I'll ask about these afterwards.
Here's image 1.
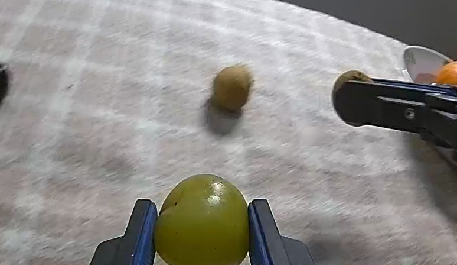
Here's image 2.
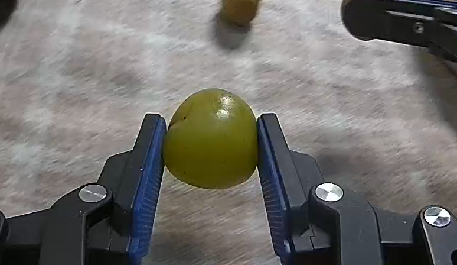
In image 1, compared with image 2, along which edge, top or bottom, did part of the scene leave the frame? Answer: bottom
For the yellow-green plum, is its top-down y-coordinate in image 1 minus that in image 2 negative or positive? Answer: positive
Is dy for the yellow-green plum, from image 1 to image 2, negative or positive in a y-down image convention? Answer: negative
